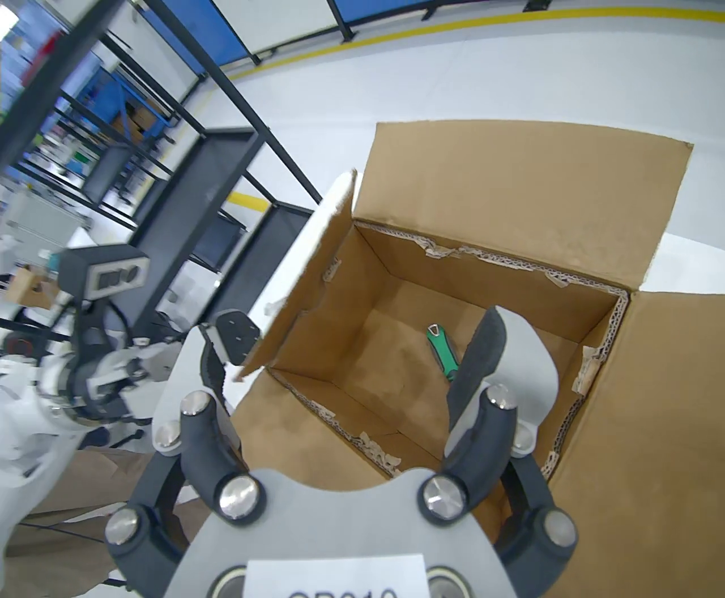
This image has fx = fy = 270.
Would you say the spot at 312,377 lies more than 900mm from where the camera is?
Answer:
No
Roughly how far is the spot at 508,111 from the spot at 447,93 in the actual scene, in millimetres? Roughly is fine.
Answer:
390
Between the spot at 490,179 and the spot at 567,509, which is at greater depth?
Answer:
spot at 490,179
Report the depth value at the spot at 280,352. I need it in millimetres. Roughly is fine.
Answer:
366
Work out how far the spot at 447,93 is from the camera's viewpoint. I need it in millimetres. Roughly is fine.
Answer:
1500
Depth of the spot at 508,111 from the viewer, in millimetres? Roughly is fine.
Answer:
1297
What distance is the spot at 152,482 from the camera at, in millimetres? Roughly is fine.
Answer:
70
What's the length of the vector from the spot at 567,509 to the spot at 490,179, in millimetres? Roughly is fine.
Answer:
281
